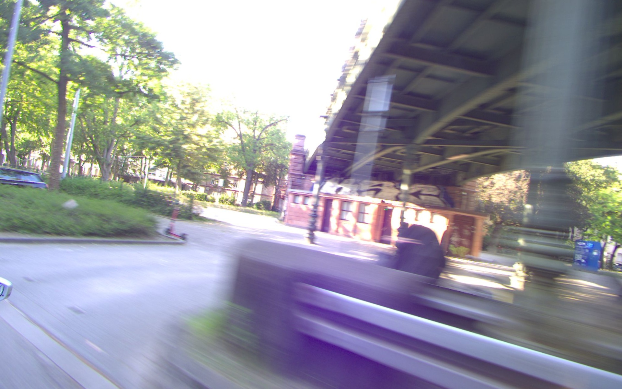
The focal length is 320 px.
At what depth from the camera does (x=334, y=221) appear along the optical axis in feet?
73.9

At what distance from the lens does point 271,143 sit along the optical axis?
43.9 metres

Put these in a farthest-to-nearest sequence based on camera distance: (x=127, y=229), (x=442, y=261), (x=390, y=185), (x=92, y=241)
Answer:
(x=390, y=185) > (x=127, y=229) > (x=92, y=241) > (x=442, y=261)

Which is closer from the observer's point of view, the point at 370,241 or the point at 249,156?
the point at 370,241

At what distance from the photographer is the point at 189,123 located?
19.5 m

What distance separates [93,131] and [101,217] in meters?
23.3

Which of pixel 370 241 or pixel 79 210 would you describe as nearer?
pixel 79 210

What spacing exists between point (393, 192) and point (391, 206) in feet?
11.6

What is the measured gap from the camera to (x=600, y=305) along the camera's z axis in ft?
9.93

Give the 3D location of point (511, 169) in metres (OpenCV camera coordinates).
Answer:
(10.53, -1.71, 16.94)

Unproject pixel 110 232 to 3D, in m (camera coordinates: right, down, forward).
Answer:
(-5.32, 0.75, 8.43)

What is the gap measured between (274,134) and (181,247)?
34457 millimetres

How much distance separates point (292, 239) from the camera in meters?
16.1

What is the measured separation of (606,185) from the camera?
1822 mm

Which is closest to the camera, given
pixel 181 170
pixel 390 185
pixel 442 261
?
pixel 442 261

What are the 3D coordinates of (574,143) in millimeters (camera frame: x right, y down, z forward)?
(1475, -321, 1799)

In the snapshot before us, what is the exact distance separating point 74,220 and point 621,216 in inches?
2144

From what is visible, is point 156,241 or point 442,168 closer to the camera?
point 156,241

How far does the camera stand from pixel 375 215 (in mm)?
21056

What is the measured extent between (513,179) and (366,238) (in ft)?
47.7

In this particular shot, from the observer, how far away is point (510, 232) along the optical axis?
1573 inches

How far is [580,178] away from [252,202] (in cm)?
5863

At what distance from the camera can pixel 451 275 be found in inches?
157
